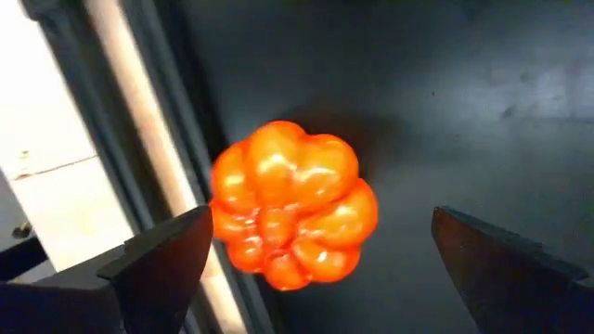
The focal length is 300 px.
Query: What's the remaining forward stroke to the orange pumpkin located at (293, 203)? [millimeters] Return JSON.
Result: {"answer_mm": 15}
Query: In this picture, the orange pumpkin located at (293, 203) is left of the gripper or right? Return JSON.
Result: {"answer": "left"}
